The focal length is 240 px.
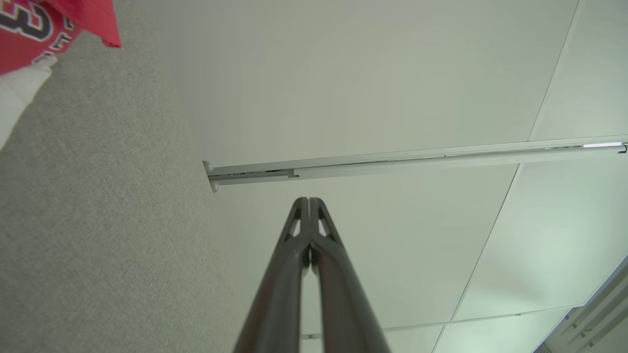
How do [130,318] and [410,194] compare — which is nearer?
[130,318]

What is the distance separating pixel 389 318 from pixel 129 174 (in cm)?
136.2

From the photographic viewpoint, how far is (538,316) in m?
1.332

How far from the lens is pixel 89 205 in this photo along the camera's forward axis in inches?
6.38

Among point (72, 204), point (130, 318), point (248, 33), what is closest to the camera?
point (72, 204)

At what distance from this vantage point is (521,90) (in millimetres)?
685

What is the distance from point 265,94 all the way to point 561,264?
152.8 cm

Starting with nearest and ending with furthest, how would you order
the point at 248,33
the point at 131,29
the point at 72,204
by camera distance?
the point at 72,204
the point at 131,29
the point at 248,33

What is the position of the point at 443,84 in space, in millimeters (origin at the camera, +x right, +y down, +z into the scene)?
(356, -280, 666)

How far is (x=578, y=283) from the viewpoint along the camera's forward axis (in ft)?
3.911

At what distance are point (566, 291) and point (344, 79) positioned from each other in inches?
64.82

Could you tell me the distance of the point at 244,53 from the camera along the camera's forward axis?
591 mm

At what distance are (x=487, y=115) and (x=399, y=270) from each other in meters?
0.693

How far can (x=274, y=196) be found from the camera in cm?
81.4

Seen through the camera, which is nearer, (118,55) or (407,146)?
(118,55)

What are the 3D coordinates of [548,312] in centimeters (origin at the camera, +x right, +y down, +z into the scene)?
(134.9, 75.1, 131.7)

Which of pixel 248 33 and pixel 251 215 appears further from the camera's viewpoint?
pixel 251 215

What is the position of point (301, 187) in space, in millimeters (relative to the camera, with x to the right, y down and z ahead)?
(-48, 8, 805)

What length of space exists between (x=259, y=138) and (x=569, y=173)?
110.2 cm

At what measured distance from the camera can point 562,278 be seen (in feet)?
3.780

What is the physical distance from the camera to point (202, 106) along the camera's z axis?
64.6 centimetres

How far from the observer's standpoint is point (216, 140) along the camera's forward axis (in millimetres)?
700

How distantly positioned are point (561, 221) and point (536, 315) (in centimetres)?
76.3
